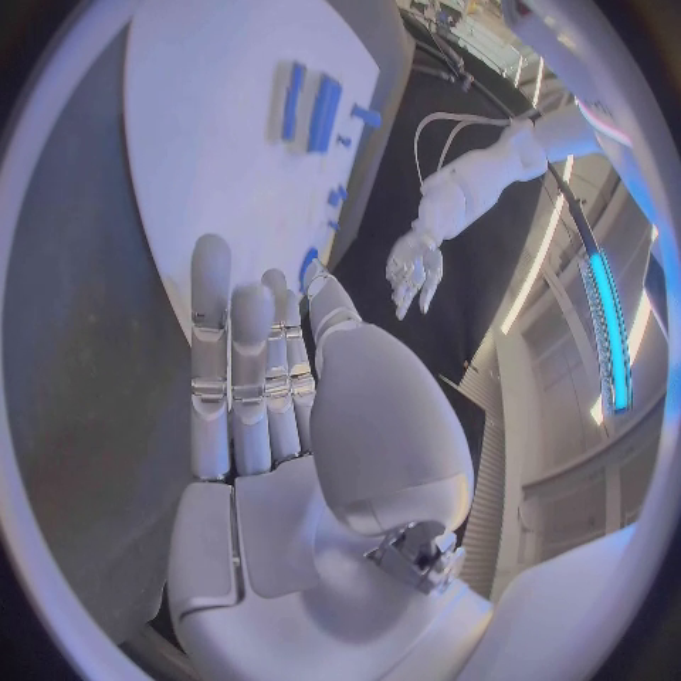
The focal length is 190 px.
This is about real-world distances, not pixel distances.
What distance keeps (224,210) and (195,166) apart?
38 mm

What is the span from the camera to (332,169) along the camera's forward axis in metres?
0.24

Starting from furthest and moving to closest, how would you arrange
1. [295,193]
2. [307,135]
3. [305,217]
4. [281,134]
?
1. [305,217]
2. [295,193]
3. [307,135]
4. [281,134]

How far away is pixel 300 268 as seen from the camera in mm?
305

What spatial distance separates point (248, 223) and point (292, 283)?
15.8 cm

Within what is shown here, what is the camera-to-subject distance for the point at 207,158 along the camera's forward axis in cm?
7.9

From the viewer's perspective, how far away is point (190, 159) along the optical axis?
69mm

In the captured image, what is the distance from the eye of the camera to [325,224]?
1.071ft

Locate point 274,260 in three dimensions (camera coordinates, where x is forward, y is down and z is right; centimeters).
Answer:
(21.4, -7.6, -7.1)

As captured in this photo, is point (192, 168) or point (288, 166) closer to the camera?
point (192, 168)

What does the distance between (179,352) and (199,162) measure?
0.12 meters

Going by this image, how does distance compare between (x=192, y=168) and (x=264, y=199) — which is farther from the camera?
(x=264, y=199)

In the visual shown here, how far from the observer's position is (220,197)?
103 millimetres

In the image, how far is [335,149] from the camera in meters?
0.21

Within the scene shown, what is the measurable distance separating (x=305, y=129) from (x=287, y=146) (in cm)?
2.7

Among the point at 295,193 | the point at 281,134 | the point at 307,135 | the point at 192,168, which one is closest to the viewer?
the point at 192,168

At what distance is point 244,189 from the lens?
11.9 centimetres

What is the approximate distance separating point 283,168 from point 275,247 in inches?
2.94

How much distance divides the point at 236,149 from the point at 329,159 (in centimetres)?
16.3

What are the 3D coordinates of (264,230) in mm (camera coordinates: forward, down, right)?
(169, -86, -68)

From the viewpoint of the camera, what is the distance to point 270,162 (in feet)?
0.42

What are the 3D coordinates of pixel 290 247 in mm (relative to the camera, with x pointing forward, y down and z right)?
(239, -98, -58)

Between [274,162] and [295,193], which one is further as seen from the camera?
[295,193]
